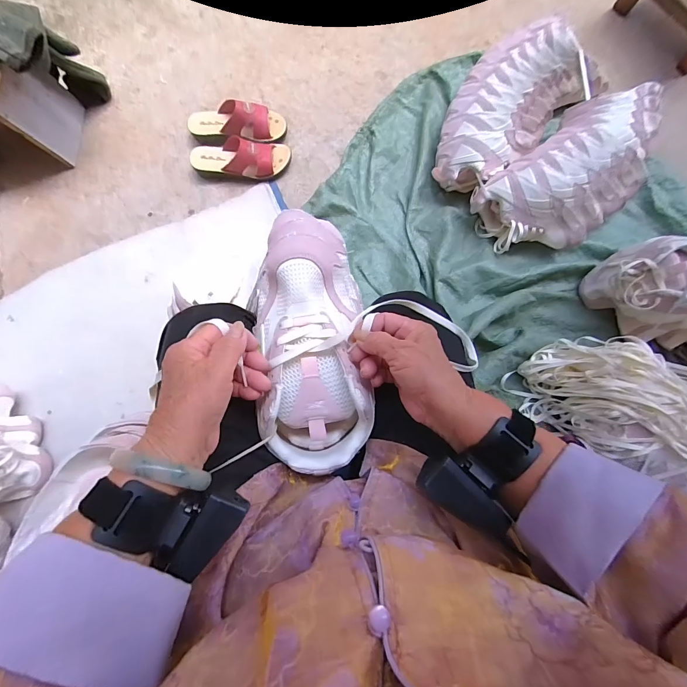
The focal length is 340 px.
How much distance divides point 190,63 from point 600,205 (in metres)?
1.100

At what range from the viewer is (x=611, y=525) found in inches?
8.42

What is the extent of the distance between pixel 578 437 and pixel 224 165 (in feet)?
3.164

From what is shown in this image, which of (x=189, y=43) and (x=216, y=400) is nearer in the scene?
(x=216, y=400)

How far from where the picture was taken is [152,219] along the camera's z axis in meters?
0.821

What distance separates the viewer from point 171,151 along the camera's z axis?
0.855 meters

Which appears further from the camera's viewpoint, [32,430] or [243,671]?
[32,430]

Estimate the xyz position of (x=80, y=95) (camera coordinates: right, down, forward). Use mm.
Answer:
(-672, -632, 875)

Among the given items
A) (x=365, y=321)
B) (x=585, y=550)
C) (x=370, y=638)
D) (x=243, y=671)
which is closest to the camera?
(x=370, y=638)

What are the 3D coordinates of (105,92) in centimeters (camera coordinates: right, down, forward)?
(-61.9, -65.2, 89.1)

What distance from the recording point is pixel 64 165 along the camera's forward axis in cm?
81.2

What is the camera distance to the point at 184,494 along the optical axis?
241mm

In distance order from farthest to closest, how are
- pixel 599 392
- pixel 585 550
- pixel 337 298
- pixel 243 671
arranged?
pixel 599 392
pixel 337 298
pixel 585 550
pixel 243 671

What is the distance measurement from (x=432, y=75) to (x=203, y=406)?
1036mm

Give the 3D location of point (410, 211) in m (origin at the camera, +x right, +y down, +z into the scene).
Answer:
(0.161, -0.318, 0.819)

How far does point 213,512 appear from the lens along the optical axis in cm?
23.9

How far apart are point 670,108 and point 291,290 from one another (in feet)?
5.242

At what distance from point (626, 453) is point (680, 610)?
0.530 metres

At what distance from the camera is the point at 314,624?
6.48 inches

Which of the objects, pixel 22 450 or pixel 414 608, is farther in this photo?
pixel 22 450

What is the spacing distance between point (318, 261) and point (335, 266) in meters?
0.027

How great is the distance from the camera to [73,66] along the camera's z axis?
0.794m

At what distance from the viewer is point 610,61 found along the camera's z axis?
3.399ft
